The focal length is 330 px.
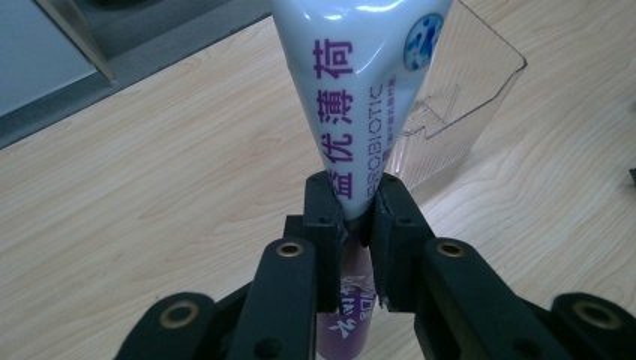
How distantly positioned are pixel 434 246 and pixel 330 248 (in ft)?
0.077

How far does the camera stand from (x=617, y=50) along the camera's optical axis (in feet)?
1.175

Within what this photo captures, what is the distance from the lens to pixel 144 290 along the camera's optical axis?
10.79 inches

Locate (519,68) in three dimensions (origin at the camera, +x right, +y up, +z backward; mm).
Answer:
(140, 76, -221)

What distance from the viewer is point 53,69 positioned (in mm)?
1160

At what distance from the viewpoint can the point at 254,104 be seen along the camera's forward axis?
1.206 feet

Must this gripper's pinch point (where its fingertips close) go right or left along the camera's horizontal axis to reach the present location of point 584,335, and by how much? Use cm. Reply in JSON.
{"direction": "right", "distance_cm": 3.2}

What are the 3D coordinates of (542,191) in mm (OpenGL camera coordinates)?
(200, -11, -285)

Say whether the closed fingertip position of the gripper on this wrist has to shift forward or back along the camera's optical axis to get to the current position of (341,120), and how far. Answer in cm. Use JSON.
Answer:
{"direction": "back", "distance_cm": 4.5}

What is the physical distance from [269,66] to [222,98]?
0.229 feet

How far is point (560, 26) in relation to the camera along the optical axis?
38.5 centimetres

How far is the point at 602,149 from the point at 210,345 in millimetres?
379

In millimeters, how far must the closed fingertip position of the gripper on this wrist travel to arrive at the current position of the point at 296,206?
190

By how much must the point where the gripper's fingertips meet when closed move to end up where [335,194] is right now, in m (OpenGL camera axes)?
(-0.006, 0.003, 0.025)

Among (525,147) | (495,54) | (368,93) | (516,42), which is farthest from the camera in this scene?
(516,42)

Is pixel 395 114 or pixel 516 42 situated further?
pixel 516 42

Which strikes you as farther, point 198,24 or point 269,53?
point 198,24

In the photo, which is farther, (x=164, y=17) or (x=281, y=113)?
(x=164, y=17)

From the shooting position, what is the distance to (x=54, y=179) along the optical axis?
34.1cm

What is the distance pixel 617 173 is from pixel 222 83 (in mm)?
409

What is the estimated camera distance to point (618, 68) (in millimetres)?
345

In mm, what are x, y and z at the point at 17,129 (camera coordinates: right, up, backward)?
(-1089, 181, -1172)

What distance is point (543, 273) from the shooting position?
0.252 m

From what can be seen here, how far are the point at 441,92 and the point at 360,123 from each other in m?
0.277

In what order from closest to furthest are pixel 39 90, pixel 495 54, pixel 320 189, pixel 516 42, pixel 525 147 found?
1. pixel 320 189
2. pixel 495 54
3. pixel 525 147
4. pixel 516 42
5. pixel 39 90

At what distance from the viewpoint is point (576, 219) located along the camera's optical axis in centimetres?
27.0
